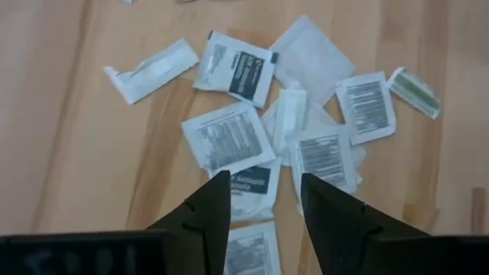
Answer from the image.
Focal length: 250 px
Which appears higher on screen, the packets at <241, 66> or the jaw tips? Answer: The packets at <241, 66> is higher in the shot.
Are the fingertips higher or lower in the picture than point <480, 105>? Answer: In the picture, the fingertips appear lower than point <480, 105>.
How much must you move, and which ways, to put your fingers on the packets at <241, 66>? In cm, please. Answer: To bring the fingertips to the packets at <241, 66>, the gripper must move 1.5 cm left, 4.3 cm up and 10.4 cm forward.
